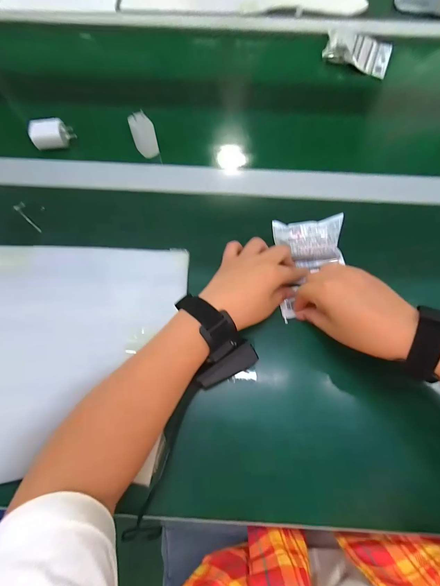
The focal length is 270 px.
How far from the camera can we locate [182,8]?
599mm

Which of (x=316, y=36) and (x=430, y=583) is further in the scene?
(x=316, y=36)

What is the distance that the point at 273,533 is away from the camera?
0.272 m

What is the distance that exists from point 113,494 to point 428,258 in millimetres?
596

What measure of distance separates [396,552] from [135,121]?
0.603 meters

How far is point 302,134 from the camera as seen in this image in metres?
0.643

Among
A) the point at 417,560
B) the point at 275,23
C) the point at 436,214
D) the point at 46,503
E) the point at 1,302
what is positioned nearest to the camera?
the point at 46,503

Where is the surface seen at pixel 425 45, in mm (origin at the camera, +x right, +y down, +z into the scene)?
(499, -601, 668)

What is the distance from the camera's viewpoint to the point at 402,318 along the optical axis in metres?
0.244

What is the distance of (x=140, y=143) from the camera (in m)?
0.447

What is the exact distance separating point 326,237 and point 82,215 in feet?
1.127

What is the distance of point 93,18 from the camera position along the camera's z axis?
58.7 centimetres

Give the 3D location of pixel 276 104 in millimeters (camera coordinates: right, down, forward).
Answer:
(131, -438, 638)

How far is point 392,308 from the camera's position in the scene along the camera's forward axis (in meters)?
0.247

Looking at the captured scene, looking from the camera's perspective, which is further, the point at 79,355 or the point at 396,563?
the point at 79,355

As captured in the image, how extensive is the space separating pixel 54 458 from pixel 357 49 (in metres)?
0.824

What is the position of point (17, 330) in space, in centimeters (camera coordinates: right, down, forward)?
(-41.7, 7.7, 56.5)

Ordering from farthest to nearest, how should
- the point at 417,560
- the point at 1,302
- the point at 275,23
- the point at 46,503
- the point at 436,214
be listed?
the point at 275,23 → the point at 1,302 → the point at 436,214 → the point at 417,560 → the point at 46,503

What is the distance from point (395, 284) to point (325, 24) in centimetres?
55.8

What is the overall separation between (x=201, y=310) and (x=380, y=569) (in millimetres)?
272

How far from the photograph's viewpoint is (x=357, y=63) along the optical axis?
545 mm

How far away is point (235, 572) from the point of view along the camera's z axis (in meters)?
0.233
